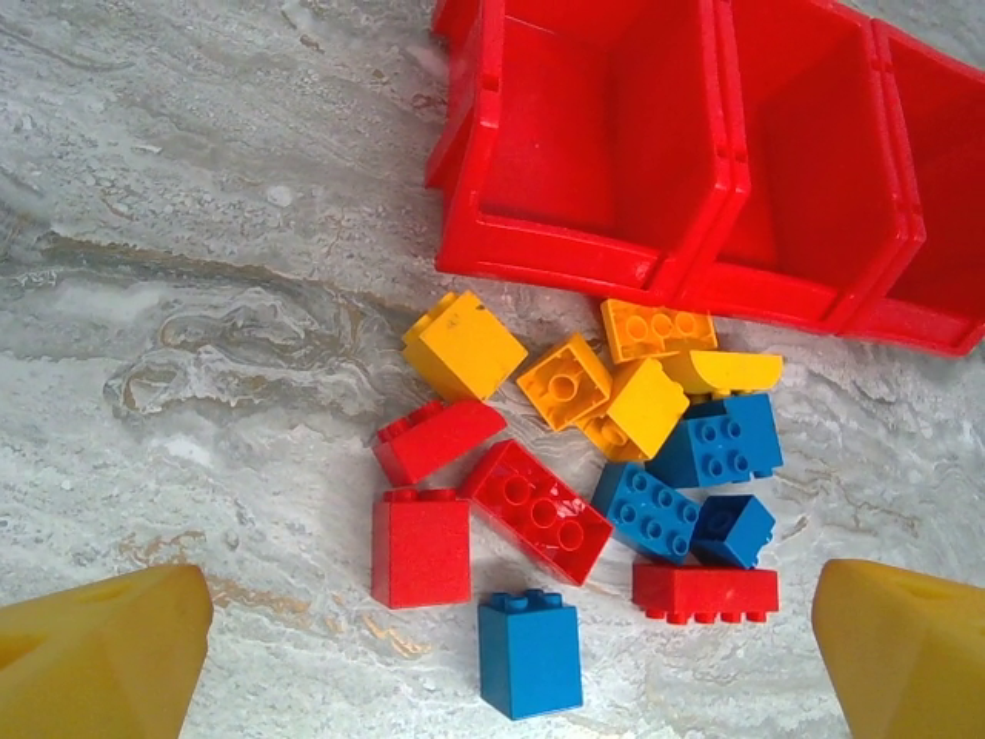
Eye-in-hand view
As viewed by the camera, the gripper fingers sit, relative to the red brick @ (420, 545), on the right.
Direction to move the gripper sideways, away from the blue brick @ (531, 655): left.
